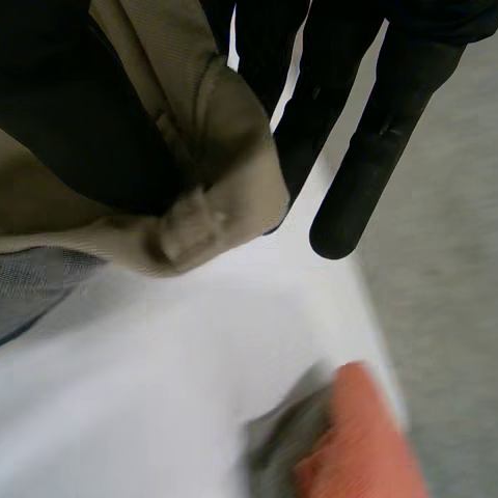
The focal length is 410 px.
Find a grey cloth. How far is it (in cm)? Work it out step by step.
Location: (285, 435)
Edges: (247, 431), (324, 433)
Apparent size = √((324 − 247)² + (433 − 431)²) = 77 px
True size ≈ 6.4 cm
Depth = focal length × true size / apparent size = 410 × 6.4 / 77 = 34.1 cm
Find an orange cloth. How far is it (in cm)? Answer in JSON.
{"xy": [365, 435], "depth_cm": 31.1}
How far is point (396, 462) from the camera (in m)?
0.31
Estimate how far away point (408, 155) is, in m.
0.59
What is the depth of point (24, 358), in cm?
23.3
